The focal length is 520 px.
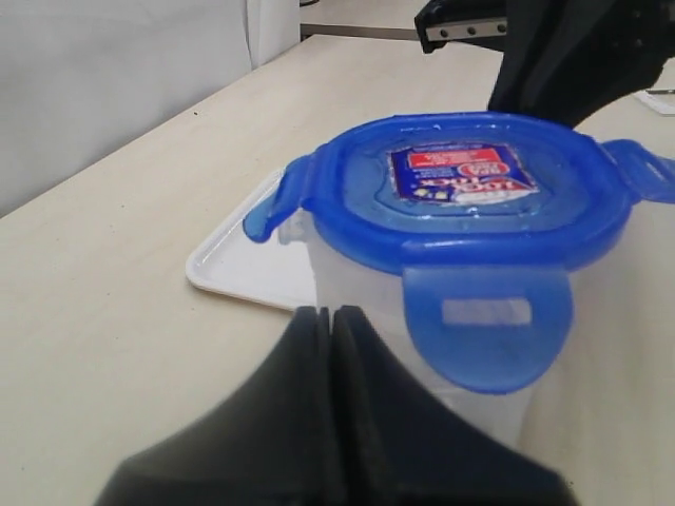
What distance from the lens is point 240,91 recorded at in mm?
740

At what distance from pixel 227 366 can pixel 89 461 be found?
0.276 feet

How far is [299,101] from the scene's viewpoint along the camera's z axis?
691 mm

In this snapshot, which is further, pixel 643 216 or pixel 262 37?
pixel 262 37

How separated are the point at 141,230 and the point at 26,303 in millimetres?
104

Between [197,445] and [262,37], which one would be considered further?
[262,37]

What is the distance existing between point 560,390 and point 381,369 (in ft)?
0.79

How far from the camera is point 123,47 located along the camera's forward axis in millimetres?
576

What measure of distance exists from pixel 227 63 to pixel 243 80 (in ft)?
0.11

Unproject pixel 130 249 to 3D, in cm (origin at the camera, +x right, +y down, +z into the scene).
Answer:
(-16.6, 1.6, 42.2)

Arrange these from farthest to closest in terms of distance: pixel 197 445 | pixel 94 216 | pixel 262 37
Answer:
pixel 262 37 > pixel 94 216 > pixel 197 445

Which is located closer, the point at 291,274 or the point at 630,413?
the point at 630,413

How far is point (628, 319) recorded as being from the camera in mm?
330

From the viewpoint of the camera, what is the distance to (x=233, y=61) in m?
0.78

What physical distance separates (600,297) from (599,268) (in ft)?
0.11

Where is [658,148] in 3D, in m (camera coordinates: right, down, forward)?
(0.320, -0.081, 0.521)

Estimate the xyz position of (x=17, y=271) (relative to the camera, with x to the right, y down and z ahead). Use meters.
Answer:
(-0.246, 0.032, 0.405)

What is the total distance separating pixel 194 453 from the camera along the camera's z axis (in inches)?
2.37

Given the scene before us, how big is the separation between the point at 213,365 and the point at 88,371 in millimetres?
76

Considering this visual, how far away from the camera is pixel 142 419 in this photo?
0.28 meters

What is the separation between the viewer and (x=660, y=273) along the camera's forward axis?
0.36m

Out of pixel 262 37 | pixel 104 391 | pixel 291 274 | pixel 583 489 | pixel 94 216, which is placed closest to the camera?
pixel 583 489

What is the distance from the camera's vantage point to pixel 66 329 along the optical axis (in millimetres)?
348
